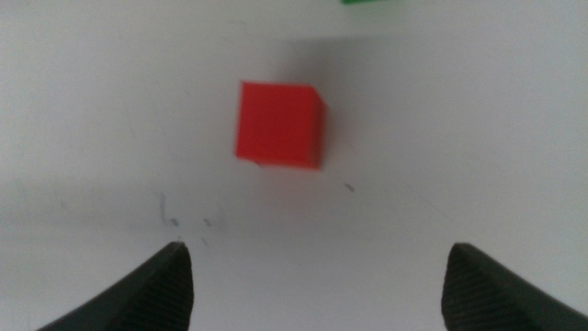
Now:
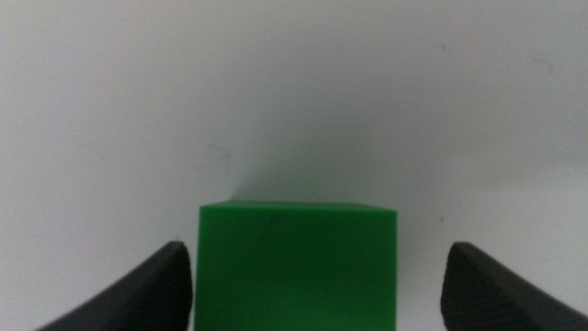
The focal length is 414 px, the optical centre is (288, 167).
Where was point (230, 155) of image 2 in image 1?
out of view
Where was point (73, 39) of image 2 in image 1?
out of view
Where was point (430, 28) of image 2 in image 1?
out of view
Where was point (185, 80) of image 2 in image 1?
out of view
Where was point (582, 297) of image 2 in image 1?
out of view
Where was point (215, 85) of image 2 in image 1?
out of view
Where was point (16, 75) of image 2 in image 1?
out of view
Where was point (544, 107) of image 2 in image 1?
out of view
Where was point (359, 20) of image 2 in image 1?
out of view
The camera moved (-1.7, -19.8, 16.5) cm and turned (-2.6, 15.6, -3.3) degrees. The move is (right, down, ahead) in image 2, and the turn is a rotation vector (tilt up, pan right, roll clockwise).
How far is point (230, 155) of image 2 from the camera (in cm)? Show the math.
In image 1: out of view, so can't triangulate
Depth by eye ≈ 15.4 cm
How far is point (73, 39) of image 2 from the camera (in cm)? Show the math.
In image 1: out of view, so can't triangulate
Depth by eye ≈ 15.6 cm
